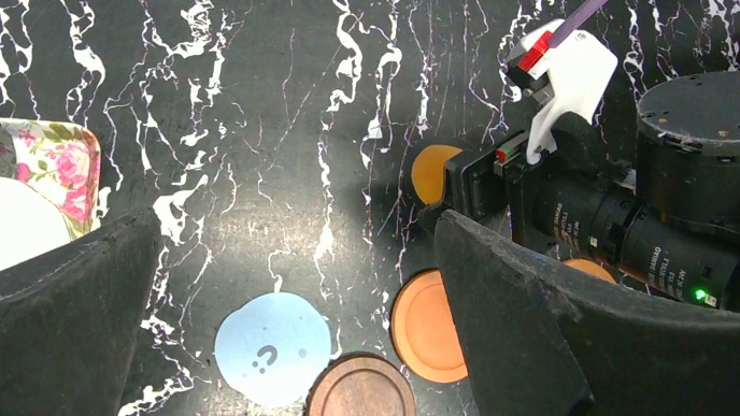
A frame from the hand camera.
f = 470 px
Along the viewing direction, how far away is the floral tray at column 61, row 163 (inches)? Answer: Roughly 13.6 in from the viewpoint.
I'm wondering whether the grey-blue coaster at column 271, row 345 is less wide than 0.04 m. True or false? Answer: false
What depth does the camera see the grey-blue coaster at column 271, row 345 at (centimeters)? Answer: I'd estimate 35.7 cm.
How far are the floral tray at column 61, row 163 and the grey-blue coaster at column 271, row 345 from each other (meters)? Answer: Estimated: 0.210 m.
